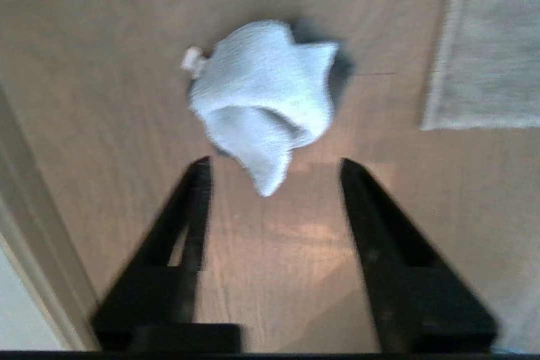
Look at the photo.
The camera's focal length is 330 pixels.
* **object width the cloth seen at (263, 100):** 10.5cm
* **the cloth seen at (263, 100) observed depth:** 22.5cm
